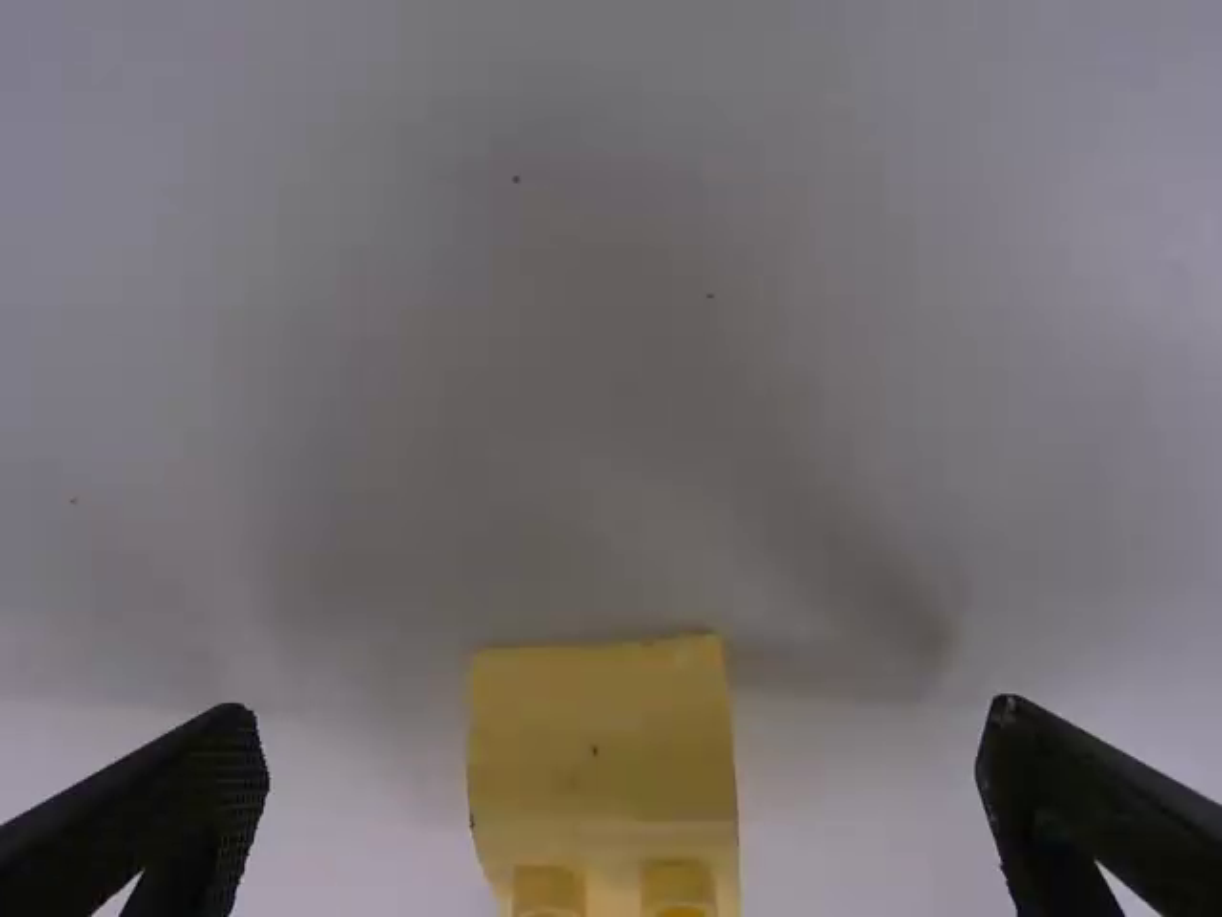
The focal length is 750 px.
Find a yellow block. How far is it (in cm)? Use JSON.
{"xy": [600, 753], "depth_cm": 8.8}
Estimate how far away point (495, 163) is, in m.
0.062
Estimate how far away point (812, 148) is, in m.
0.061
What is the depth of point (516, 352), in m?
0.072
